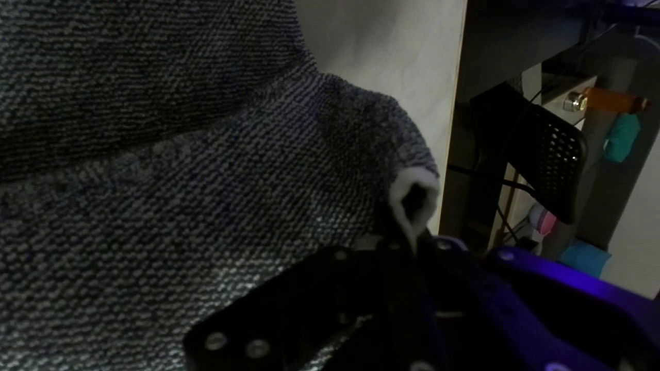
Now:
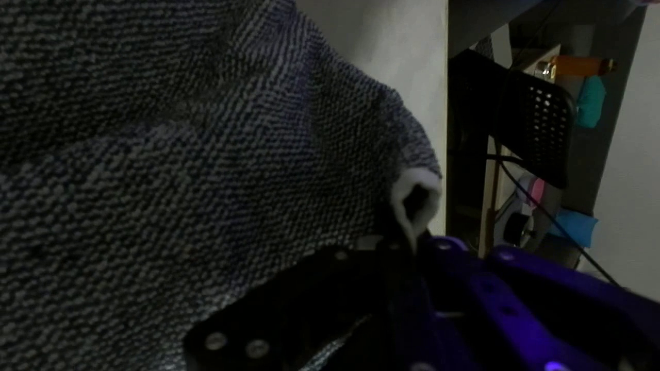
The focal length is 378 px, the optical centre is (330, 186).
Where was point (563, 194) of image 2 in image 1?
[577, 226]
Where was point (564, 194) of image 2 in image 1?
[578, 226]
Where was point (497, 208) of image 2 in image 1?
[507, 230]
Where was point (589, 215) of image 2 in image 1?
[602, 249]
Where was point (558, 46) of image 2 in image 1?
[594, 78]
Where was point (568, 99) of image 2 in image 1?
[581, 141]
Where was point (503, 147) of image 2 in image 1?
[520, 176]
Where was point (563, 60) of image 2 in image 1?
[597, 93]
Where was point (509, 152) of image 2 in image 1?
[525, 181]
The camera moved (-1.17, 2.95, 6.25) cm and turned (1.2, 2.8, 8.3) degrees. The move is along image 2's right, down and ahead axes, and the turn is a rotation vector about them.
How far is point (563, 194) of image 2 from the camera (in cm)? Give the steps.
Same point in image 1: (577, 226)
Lens distortion: small
Without the rotation = (577, 226) rotated by (-1.2, -2.8, -8.3) degrees = (555, 199)
Disparity in x = 555 - 563 = -8 px, too small to triangulate
Estimated depth ≈ 334.3 cm
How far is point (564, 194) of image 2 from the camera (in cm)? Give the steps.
Same point in image 1: (578, 226)
Lens distortion: small
Without the rotation = (578, 226) rotated by (-1.2, -2.8, -8.3) degrees = (556, 199)
Disparity in x = 556 - 564 = -8 px, too small to triangulate
Estimated depth ≈ 334.3 cm
